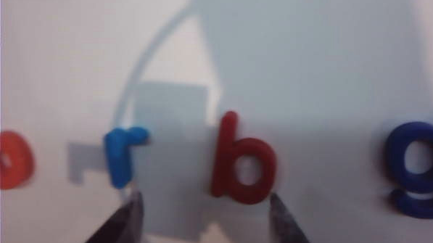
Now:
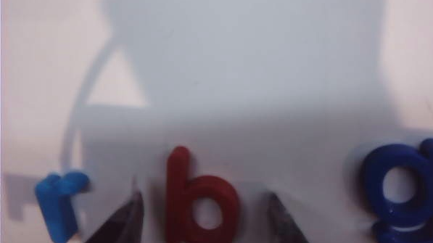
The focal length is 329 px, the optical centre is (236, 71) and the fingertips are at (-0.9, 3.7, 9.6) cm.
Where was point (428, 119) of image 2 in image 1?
out of view
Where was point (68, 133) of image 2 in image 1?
[131, 91]
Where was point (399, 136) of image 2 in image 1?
[422, 115]
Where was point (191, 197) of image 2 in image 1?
[236, 155]
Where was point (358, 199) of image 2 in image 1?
[381, 169]
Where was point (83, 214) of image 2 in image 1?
[140, 164]
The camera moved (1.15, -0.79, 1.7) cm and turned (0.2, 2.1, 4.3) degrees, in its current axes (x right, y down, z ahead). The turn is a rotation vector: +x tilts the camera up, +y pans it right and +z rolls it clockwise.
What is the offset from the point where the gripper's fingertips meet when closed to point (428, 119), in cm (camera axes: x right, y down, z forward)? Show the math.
Same point in image 1: out of view, so can't triangulate
Depth by eye ~ 9.0 cm
Right of the camera = (x - centre x) * depth / focal length = (428 - 236) * 9.0 / 329 = 5.3 cm
Down from the camera = (y - centre y) * depth / focal length = (119 - 71) * 9.0 / 329 = 1.3 cm
Offset = (right, down, depth) - fingertips = (5.3, 1.3, 9.0) - (-0.9, 3.7, 9.6) = (6.2, -2.4, -0.6) cm
Between the fingers? no
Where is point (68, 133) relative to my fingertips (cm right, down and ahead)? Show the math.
Same point in image 1: (131, 91)
Lens distortion: small
Corrected for the turn = (131, 91) rotated by (-0.2, -2.1, -4.3) degrees = (119, 101)
Shift in x = 119 - 68 = 51 px
Pixels from centre = 119 - 236 = -117 px
Depth = (focal length * move right - pixels from centre * move ahead) / shift = (329 * 1.15 - (-117) * 1.7) / 51 = (378.35 - (-198.9)) / 51 = 577.25 / 51 = 11.3 cm
Right of the camera = (x - centre x) * depth / focal length = (68 - 236) * 11.3 / 329 = -5.8 cm
Down from the camera = (y - centre y) * depth / focal length = (133 - 71) * 11.3 / 329 = 2.1 cm
Offset = (right, down, depth) - fingertips = (-5.8, 2.1, 11.3) - (-0.9, 3.7, 9.6) = (-4.9, -1.6, 1.7) cm
Between the fingers? no
